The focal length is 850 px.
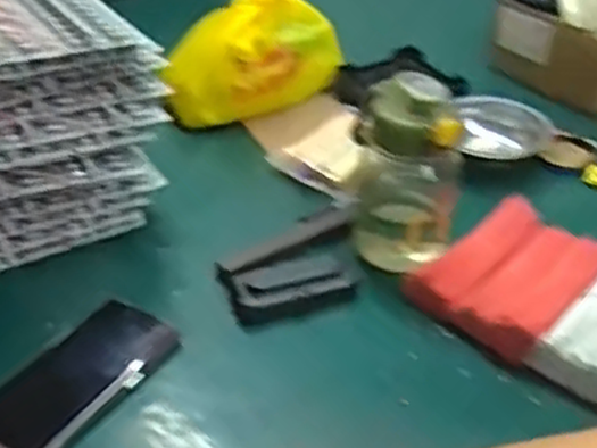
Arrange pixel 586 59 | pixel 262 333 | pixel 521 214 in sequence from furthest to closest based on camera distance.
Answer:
pixel 586 59
pixel 521 214
pixel 262 333

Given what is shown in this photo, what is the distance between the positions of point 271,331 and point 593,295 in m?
0.267

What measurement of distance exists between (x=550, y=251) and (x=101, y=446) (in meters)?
0.405

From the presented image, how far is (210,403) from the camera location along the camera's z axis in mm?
649

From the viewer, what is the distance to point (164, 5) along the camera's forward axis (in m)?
1.270

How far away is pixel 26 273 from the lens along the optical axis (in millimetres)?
773

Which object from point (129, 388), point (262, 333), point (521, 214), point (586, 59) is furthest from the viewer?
point (586, 59)

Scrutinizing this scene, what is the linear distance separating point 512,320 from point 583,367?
0.070 m

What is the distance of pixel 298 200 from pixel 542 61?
368mm

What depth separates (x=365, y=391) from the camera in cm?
65.8

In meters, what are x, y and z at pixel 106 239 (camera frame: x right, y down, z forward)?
(-0.177, 0.015, 0.799)

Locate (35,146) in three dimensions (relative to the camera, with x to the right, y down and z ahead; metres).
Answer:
(-0.217, -0.064, 0.724)

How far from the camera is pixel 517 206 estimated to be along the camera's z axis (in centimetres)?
78.4

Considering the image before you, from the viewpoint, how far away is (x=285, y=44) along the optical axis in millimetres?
922

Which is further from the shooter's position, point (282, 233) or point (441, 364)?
point (282, 233)

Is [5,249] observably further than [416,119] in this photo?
Yes

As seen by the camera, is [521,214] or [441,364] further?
[521,214]

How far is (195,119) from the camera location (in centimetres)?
94.6

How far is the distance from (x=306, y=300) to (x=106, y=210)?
20.8cm

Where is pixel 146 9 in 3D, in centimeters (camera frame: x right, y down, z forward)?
(-21.7, -30.6, 125.3)

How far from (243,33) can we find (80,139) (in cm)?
26.5

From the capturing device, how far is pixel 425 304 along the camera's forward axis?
0.710 meters

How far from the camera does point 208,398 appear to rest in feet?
2.137
